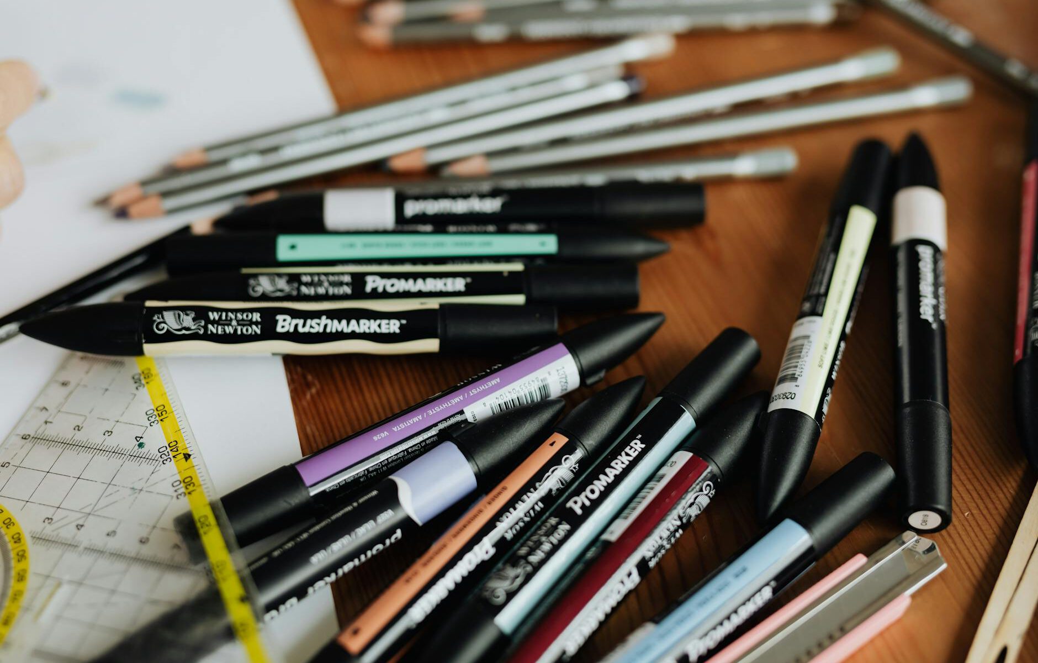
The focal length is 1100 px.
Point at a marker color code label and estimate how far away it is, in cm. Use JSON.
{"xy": [410, 245], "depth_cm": 32.6}
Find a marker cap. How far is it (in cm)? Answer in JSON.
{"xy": [925, 466], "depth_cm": 28.3}
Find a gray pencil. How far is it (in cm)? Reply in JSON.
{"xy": [384, 148], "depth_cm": 36.4}
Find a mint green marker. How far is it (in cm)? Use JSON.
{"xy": [403, 250], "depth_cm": 32.6}
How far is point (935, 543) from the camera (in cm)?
28.1
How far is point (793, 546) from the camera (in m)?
0.269
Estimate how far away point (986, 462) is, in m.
0.299
